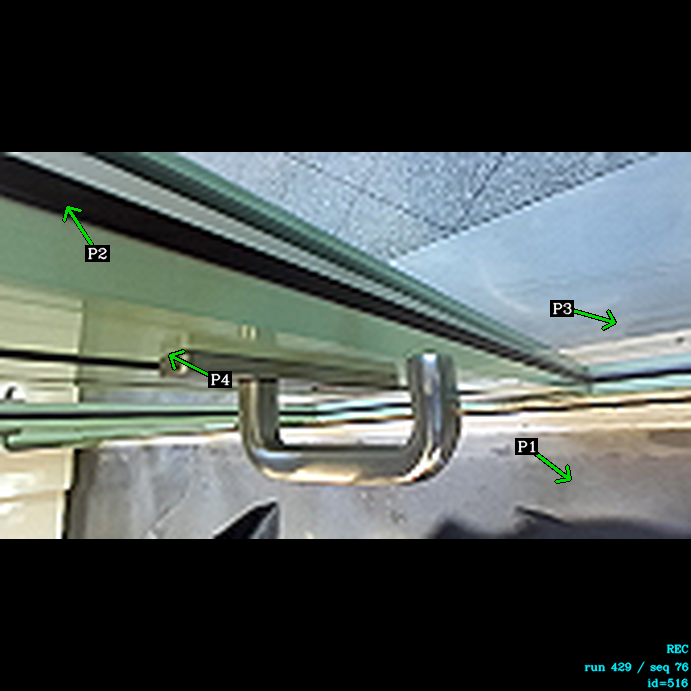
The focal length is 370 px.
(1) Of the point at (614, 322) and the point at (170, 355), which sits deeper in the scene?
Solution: The point at (614, 322).
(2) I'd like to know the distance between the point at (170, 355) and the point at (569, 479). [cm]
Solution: 111.4 centimetres.
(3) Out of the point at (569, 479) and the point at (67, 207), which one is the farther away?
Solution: The point at (569, 479).
